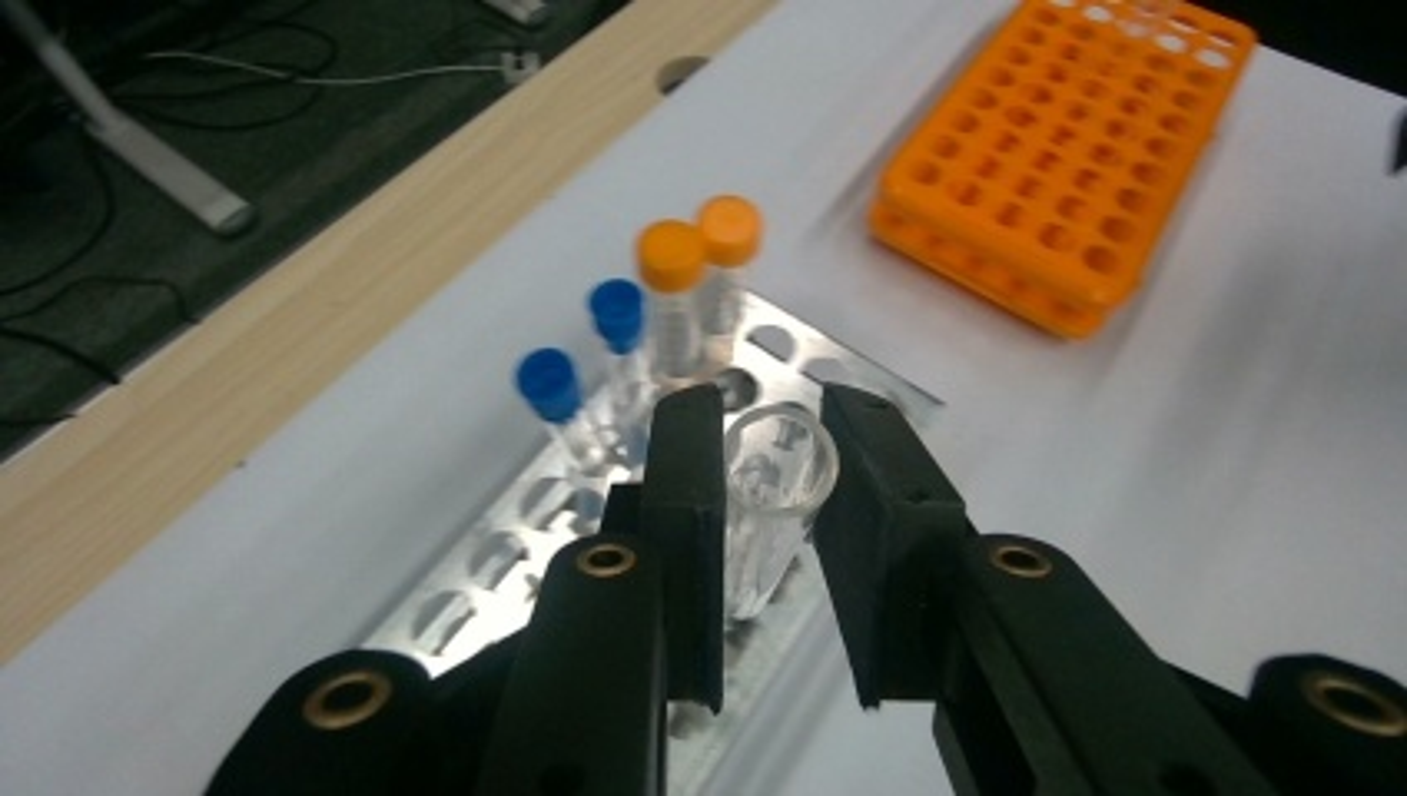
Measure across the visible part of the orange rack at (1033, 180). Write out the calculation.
True size ~ 12.1 cm
Opposite edges: (955, 83), (1178, 194)
Size in the image = sqrt((1178 - 955)**2 + (194 - 83)**2) = 249 px
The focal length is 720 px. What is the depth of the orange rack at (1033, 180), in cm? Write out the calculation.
Depth = focal length * true size / size in the image = 720 * 12.1 / 249 = 35.0 cm
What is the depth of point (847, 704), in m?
0.27
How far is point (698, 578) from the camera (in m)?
0.08
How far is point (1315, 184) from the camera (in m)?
0.42
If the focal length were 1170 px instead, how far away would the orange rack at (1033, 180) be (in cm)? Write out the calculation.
Depth = focal length * true size / size in the image = 1170 * 12.1 / 249 = 56.9 cm
